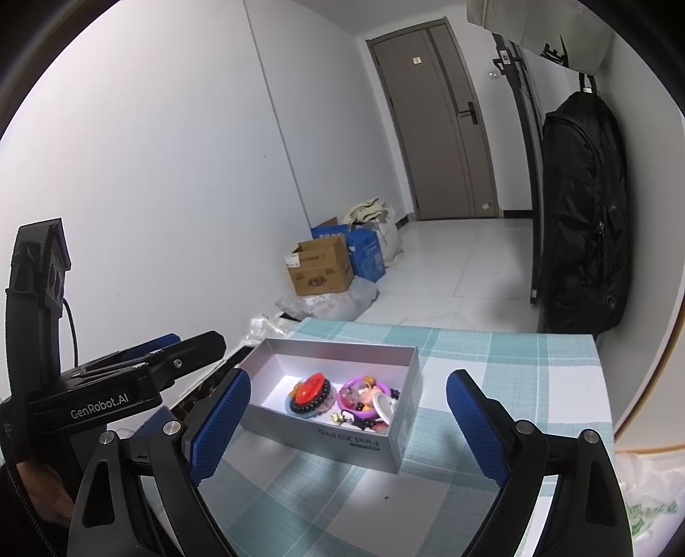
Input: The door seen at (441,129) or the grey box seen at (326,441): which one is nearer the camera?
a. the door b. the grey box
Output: b
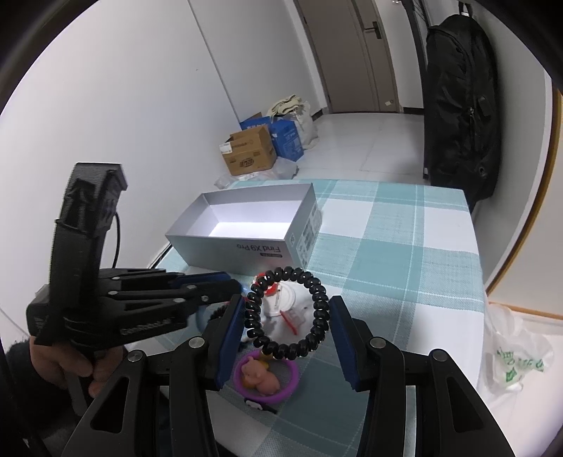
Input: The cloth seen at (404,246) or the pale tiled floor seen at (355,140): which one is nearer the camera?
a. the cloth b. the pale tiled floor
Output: a
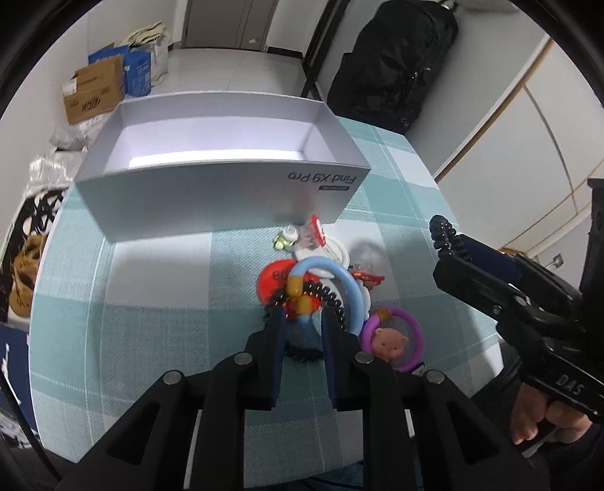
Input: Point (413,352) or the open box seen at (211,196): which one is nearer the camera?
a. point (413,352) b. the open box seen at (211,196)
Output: b
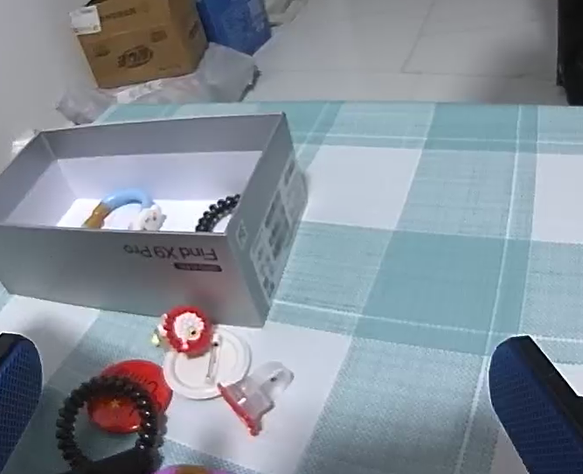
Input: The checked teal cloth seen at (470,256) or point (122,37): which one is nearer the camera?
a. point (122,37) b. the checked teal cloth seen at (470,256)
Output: b
